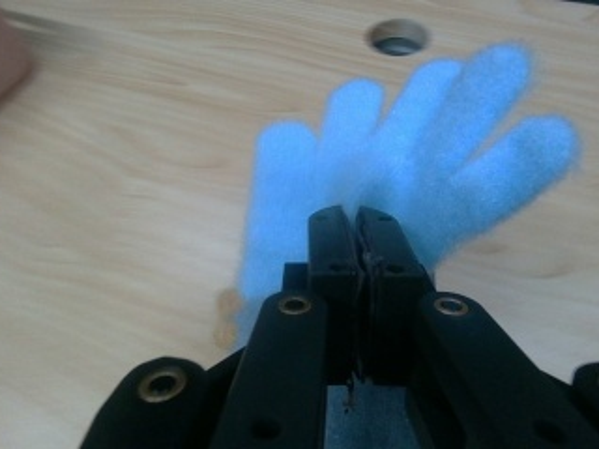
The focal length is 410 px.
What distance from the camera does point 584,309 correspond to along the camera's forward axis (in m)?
0.196

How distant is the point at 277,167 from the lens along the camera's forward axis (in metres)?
0.177

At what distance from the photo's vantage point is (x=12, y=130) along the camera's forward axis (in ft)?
1.028

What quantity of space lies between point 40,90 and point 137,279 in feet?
0.698

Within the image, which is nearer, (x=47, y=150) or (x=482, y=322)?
(x=482, y=322)

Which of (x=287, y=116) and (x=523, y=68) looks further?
(x=287, y=116)

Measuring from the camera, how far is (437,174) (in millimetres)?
137

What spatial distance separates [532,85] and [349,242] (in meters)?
0.266

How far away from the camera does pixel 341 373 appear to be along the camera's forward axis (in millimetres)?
81

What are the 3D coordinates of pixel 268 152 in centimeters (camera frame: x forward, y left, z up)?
(18.3, 1.4, 3.2)

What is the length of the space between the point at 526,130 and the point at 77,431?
231 mm

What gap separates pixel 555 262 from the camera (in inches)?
8.29

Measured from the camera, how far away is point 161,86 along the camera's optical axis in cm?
32.2

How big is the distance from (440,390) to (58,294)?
23.3 centimetres

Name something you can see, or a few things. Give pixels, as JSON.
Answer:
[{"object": "fluffy blue glove", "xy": [418, 148]}]

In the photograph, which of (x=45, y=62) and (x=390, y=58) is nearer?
(x=390, y=58)

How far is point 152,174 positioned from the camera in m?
0.274

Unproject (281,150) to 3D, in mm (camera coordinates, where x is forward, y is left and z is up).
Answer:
(181, 8, 33)
